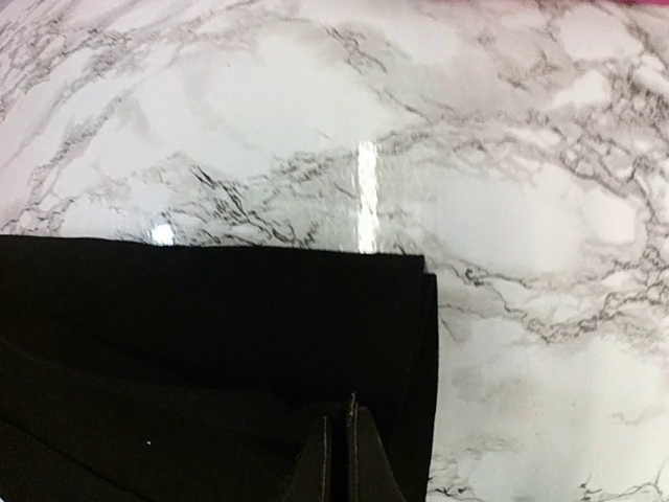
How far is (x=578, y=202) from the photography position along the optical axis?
133mm

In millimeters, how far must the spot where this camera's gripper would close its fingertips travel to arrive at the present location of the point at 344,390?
55

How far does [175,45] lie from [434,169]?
178mm

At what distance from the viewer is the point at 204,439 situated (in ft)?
0.545

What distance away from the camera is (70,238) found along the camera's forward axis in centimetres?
20.2

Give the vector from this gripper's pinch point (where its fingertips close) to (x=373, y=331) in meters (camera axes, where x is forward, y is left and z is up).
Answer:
(0.056, -0.019, 0.017)

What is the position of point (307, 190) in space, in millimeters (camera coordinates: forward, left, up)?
(163, 8, 26)

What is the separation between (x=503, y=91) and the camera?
0.144m

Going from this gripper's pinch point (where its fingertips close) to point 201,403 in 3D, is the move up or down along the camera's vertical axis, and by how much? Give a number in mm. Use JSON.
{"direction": "down", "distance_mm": 28}

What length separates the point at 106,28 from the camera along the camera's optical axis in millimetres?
216

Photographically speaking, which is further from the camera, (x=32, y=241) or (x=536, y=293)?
(x=32, y=241)

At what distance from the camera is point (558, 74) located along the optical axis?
13.7 centimetres

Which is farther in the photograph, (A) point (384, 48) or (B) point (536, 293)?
(A) point (384, 48)

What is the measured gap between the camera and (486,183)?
14.4cm

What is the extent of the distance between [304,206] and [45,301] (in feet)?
0.670

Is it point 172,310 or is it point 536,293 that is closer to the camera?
point 536,293

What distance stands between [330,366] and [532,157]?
0.425 ft

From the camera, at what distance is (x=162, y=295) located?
6.95 inches

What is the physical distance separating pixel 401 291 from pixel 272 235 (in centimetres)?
6.4

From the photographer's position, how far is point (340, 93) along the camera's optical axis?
163 mm

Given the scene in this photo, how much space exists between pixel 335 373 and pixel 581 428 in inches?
4.78

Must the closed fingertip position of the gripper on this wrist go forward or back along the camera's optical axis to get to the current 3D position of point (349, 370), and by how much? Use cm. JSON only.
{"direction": "forward", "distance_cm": 5.6}

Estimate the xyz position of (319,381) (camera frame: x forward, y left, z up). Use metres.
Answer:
(0.152, 0.003, -0.059)

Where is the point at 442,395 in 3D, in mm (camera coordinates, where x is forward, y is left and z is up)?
(142, -50, -64)

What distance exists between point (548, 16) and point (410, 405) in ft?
0.682
